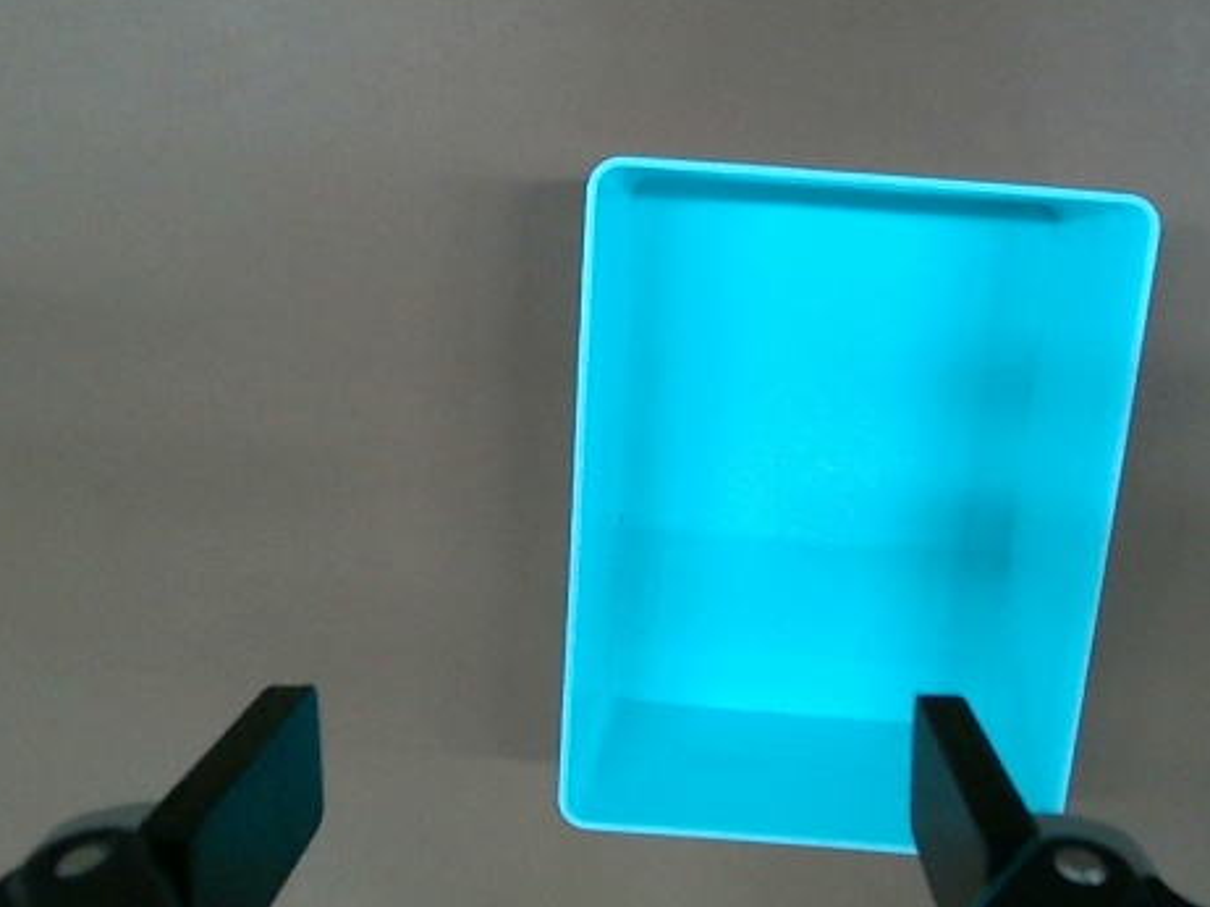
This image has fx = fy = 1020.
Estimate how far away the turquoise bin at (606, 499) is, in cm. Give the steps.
Physical span ≈ 32.4 cm
Opposite edges: (826, 846), (875, 177)
Apparent span = √((875 - 826)² + (846 - 177)²) = 671 px
Depth = focal length × physical span / apparent span = 1020 × 32.4 / 671 = 49.3 cm
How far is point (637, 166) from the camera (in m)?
0.435
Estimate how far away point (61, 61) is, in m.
0.519
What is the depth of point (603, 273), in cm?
46.8
